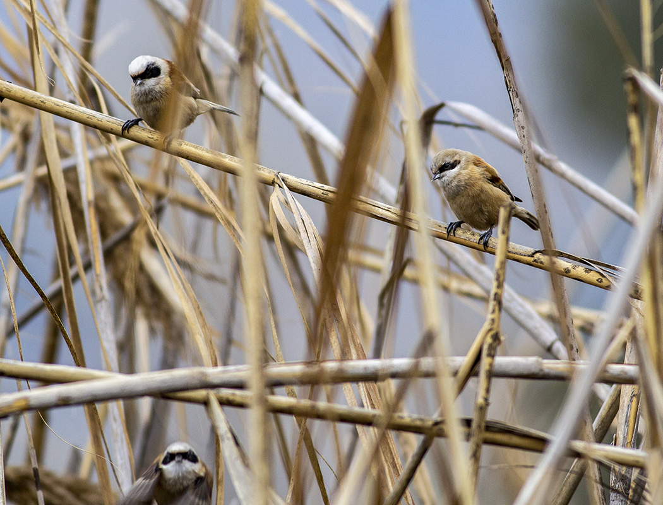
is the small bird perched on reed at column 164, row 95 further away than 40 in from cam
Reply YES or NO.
NO
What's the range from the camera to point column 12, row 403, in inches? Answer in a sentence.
The z-distance from the camera to point column 12, row 403 is 13.8 in.
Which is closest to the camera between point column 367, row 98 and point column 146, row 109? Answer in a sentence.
Of point column 146, row 109 and point column 367, row 98, the one nearer the lens is point column 367, row 98.
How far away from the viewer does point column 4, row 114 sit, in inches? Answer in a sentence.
The image puts point column 4, row 114 at a depth of 30.8 in.
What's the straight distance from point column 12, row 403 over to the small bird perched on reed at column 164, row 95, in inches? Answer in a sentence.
Point column 12, row 403 and the small bird perched on reed at column 164, row 95 are 12.5 in apart.
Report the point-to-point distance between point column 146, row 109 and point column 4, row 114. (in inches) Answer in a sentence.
The 3D distance between point column 146, row 109 and point column 4, row 114 comes to 9.1 in.
